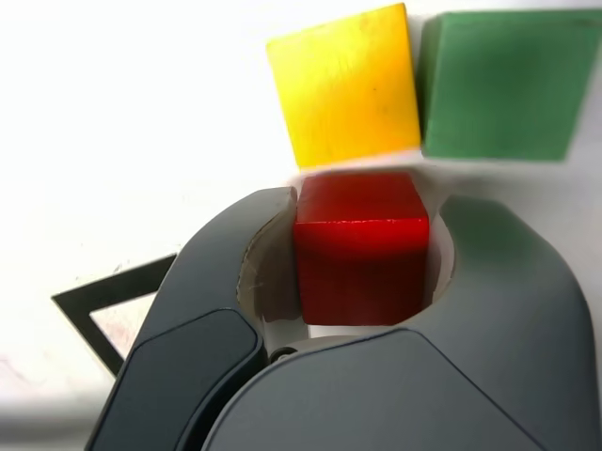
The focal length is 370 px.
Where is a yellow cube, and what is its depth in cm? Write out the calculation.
Location: (343, 75)
Edges: (334, 21), (361, 156)
Span in pixels = √((361 - 334)² + (156 - 21)²) = 138 px
Physical span ≈ 3.9 cm
Distance from the camera = focal length · physical span / span in pixels = 370 · 3.9 / 138 = 10.5 cm
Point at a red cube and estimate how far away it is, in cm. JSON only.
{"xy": [345, 244], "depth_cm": 11.2}
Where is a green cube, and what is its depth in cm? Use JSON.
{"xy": [502, 84], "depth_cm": 9.8}
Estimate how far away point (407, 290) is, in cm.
11.7
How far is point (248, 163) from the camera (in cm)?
16.5
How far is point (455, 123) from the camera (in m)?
0.10
